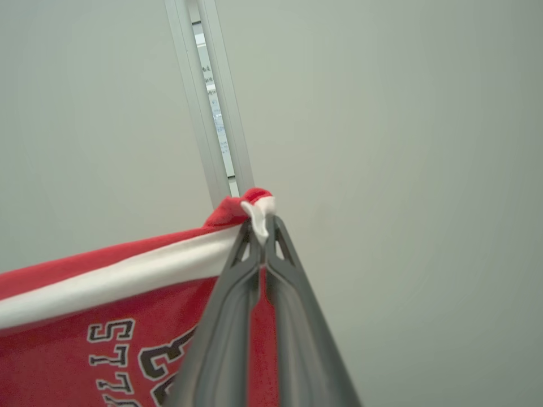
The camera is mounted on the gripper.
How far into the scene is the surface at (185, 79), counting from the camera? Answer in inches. 19.2 in
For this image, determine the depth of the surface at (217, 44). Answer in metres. 0.480 m
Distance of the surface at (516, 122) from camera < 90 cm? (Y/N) Y
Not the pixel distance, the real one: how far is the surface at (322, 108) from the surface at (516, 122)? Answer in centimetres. 31.9 cm
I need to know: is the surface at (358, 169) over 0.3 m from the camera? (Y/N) Y
